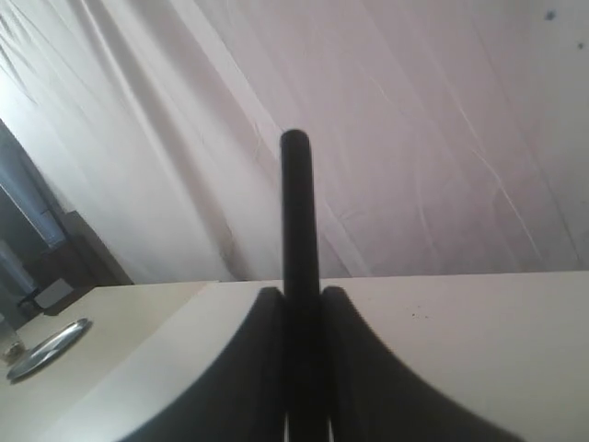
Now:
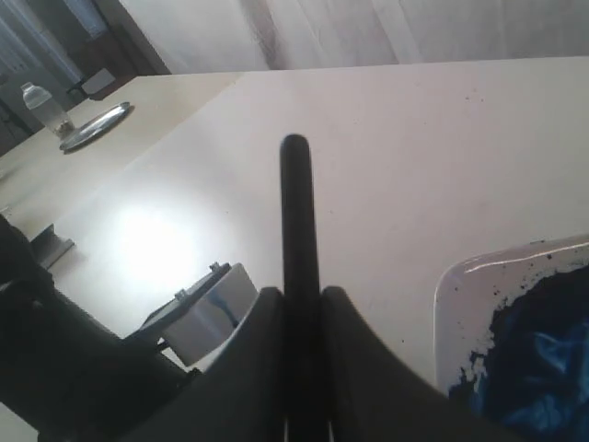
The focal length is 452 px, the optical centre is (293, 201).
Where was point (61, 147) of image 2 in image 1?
[8, 376]
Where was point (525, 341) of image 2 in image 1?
out of view
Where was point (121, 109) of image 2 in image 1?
[77, 326]
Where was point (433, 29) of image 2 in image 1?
[374, 244]
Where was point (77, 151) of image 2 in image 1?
[27, 379]
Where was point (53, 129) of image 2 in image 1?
[2, 353]
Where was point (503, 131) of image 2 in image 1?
[454, 353]
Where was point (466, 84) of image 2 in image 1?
[412, 302]
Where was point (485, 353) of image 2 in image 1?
out of view
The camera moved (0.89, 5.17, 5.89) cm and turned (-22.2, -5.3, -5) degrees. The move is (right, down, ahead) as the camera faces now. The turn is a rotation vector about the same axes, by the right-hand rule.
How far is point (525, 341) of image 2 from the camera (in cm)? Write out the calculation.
In image 1: out of view, so can't triangulate
Depth by eye ~ 26.2 cm
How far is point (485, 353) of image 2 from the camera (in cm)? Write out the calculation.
In image 1: out of view, so can't triangulate
Depth by eye ~ 26.8 cm
